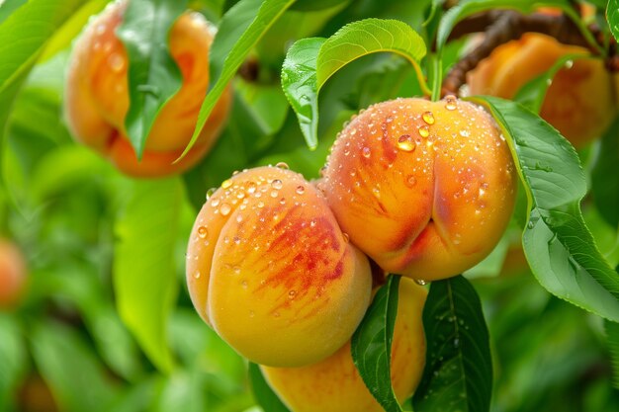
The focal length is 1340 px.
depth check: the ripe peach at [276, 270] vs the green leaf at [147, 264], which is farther The green leaf.
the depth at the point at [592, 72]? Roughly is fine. 0.62 meters.
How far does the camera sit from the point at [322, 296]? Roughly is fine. 0.48 meters.
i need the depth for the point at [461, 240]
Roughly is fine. 0.48 meters.
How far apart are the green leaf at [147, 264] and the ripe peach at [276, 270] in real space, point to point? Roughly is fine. 0.23 meters.
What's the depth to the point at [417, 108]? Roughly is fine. 0.48 meters.
